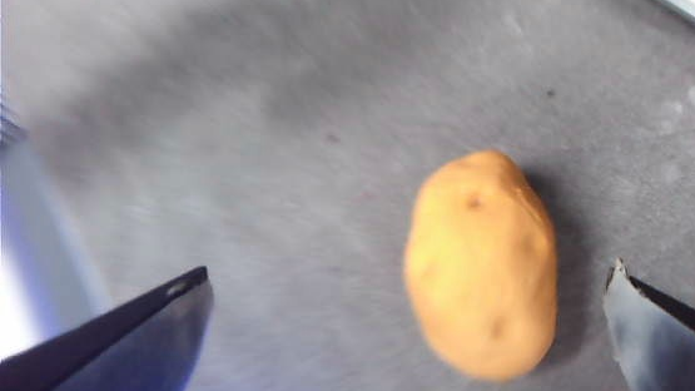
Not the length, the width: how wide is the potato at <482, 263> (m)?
0.062
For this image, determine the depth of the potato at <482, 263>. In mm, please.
212
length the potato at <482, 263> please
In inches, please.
3.6
